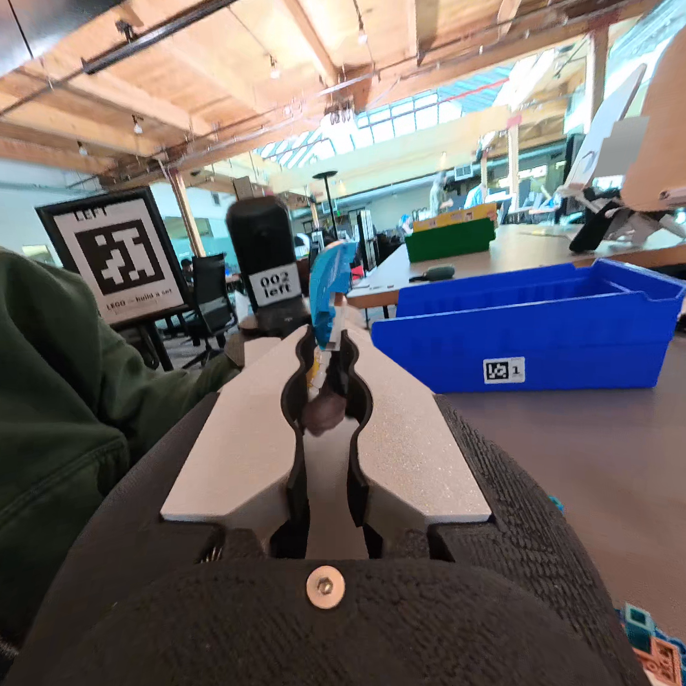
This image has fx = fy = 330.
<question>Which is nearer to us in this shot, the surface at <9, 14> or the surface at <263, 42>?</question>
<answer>The surface at <9, 14>, I think.</answer>
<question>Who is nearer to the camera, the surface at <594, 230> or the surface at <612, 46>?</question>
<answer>The surface at <594, 230> is closer.</answer>
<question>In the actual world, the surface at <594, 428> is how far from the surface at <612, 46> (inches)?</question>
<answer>The distance is about 291.3 in.</answer>
